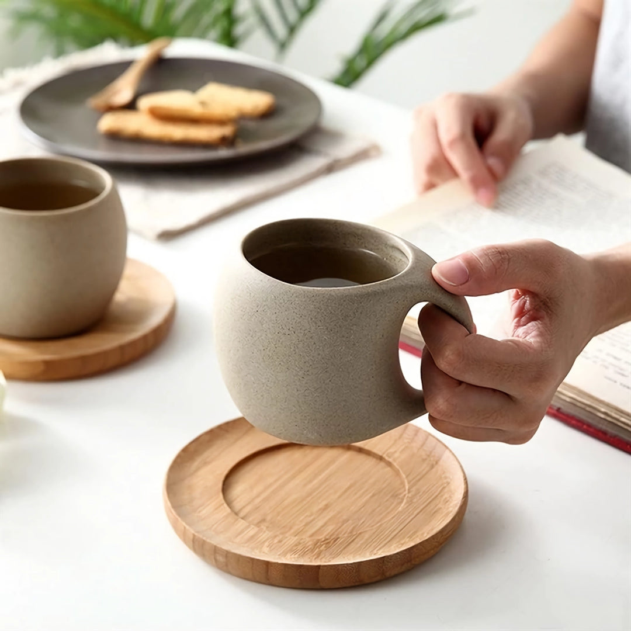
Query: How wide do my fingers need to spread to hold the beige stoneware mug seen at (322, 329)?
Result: 4.1 inches.
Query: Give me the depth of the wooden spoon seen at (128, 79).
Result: 42.0 inches.
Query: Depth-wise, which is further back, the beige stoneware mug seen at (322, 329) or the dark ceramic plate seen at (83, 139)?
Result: The dark ceramic plate.
